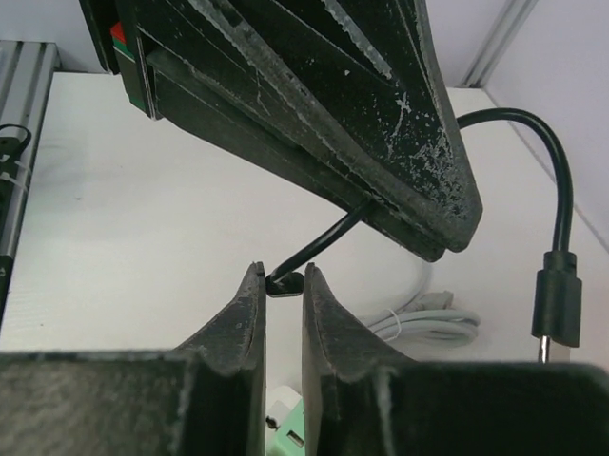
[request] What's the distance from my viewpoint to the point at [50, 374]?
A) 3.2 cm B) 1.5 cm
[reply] A)
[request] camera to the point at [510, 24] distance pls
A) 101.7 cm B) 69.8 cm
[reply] B)
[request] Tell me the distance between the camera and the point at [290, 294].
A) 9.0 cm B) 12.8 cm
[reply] B)
